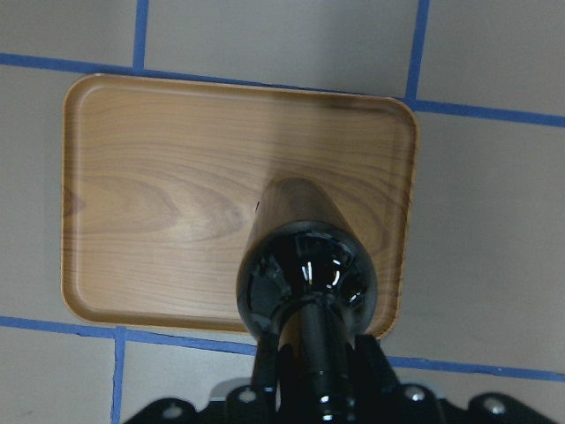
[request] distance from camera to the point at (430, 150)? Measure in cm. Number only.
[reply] 37
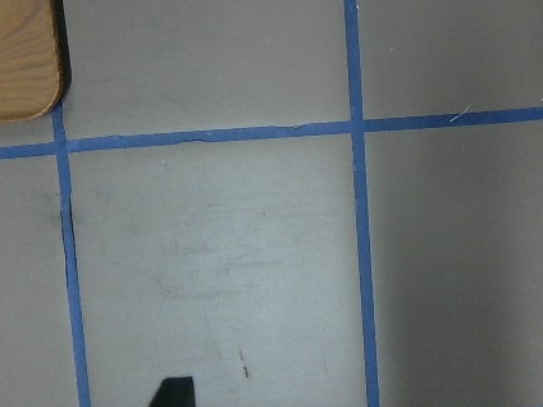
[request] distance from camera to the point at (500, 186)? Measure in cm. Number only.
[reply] 45
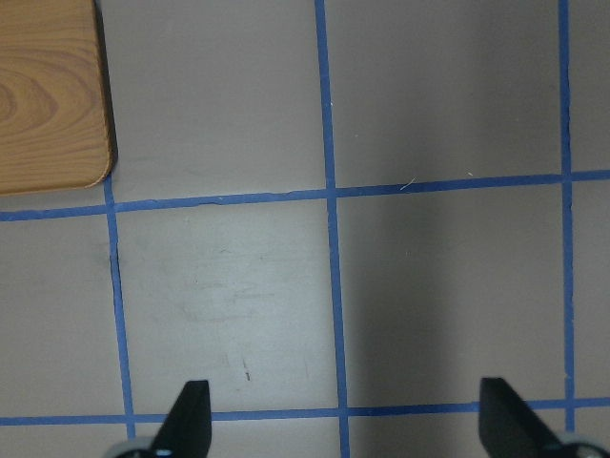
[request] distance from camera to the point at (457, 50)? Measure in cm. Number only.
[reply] 45
